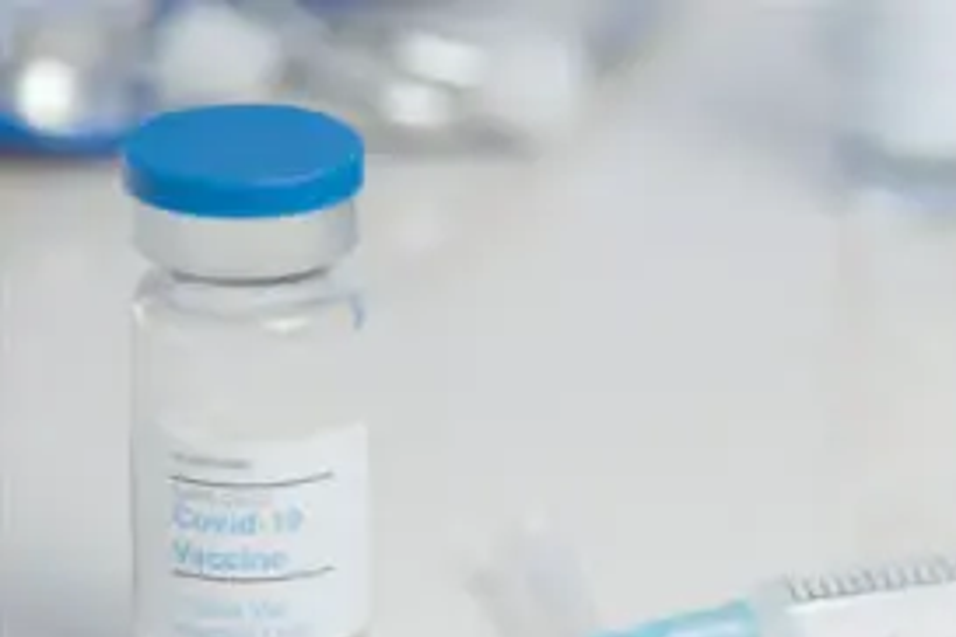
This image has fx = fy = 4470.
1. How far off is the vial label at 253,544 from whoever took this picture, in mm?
412 mm.
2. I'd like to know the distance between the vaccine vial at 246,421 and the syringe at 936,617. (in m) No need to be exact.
0.07 m.
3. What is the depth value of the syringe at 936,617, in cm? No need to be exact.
44 cm.
